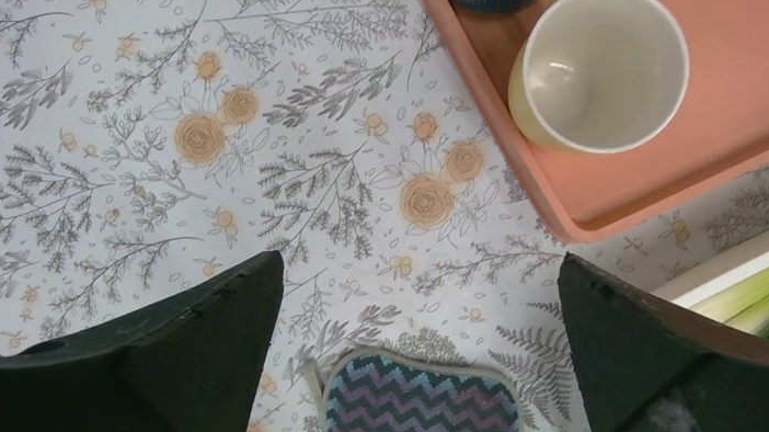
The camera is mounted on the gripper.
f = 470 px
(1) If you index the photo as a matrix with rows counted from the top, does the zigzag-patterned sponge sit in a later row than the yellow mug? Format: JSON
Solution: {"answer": "yes"}
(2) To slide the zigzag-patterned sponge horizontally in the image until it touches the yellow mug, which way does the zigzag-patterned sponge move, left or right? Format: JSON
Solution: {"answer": "right"}
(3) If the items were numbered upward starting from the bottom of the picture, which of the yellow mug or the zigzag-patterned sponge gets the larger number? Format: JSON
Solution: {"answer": "the yellow mug"}
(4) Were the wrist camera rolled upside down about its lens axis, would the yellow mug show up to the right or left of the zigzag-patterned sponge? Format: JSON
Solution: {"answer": "left"}
